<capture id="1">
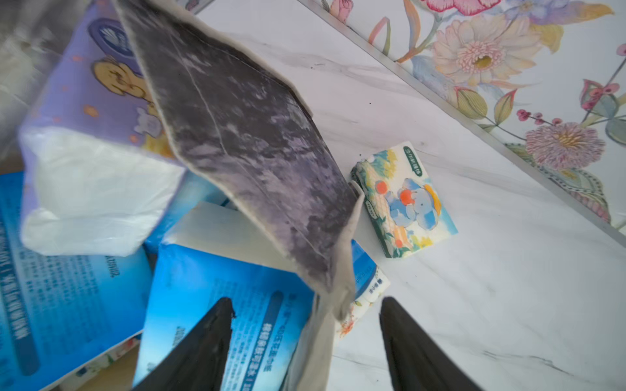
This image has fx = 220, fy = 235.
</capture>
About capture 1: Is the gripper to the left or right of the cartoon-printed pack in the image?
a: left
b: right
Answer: a
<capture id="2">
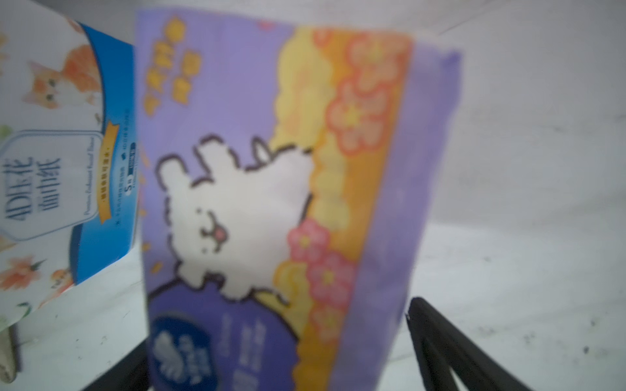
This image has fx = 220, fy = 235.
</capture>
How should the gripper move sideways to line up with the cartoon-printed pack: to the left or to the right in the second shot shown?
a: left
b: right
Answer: a
